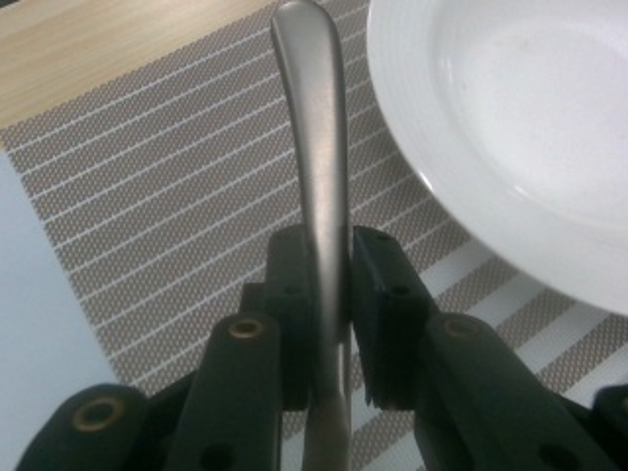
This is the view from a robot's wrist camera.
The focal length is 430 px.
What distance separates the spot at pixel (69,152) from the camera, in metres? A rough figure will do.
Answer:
It's roughly 0.18 metres from the lens.
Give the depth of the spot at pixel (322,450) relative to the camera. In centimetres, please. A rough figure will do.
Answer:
That's 9 centimetres.
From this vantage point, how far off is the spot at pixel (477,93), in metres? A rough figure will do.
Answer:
Around 0.20 metres.
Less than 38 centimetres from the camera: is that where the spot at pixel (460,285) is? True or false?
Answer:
true
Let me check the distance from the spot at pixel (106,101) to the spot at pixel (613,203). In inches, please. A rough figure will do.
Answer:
About 9 inches.
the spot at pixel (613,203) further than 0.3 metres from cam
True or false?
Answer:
false
